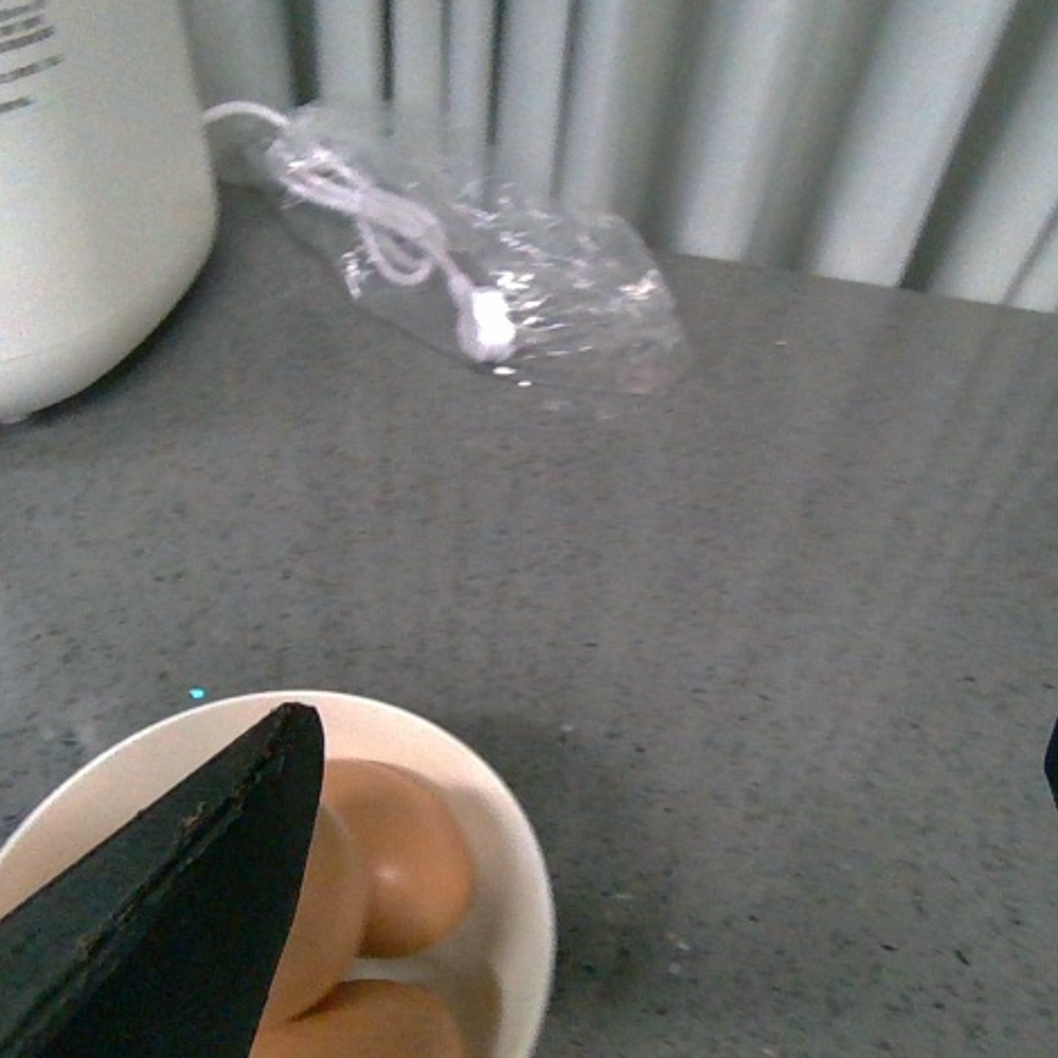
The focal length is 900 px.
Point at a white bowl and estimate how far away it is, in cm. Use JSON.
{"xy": [489, 969], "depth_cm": 20.1}
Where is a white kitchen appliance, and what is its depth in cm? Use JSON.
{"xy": [43, 201], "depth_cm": 28.6}
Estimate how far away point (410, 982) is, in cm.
20.8
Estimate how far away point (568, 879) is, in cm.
24.8
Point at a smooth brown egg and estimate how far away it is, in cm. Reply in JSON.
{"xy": [404, 827], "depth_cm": 20.8}
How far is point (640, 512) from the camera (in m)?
0.37
